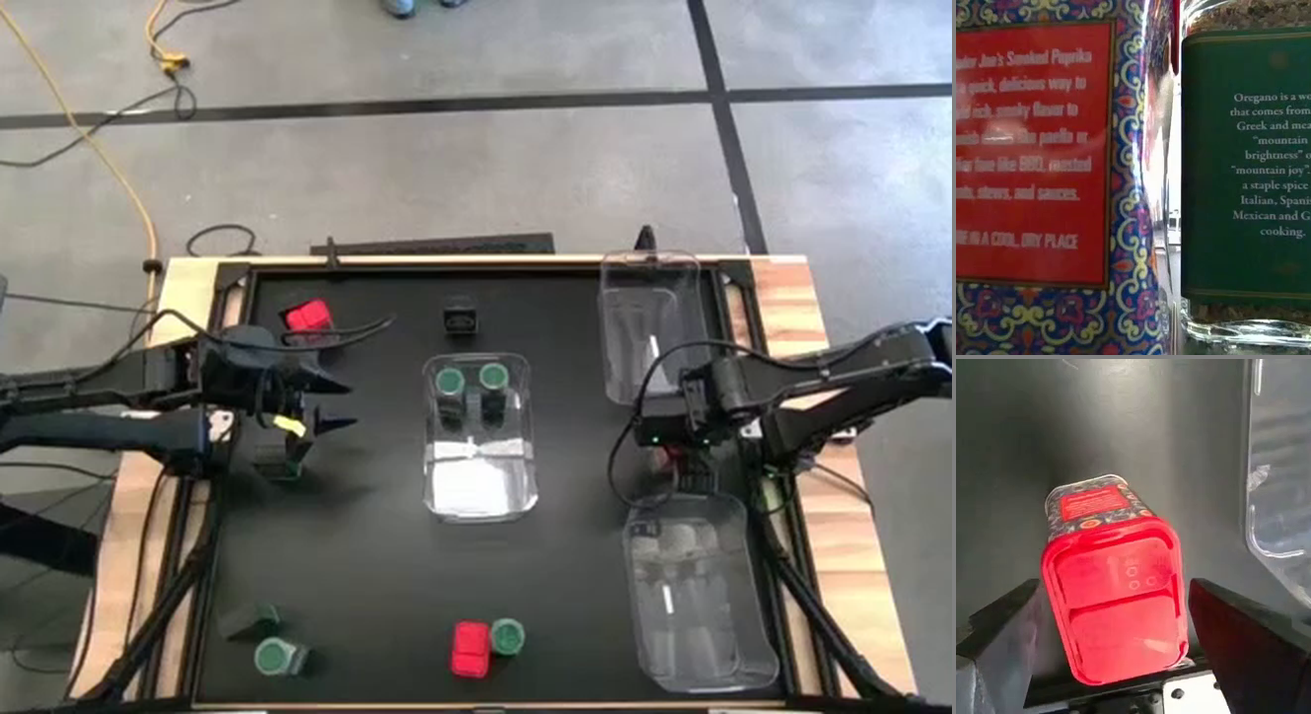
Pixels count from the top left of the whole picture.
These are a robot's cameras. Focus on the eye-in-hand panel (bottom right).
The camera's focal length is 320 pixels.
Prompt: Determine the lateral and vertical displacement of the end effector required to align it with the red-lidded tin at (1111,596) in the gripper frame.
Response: Roughly 4 mm left and 1 mm down.

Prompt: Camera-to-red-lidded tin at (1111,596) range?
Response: That's 109 mm.

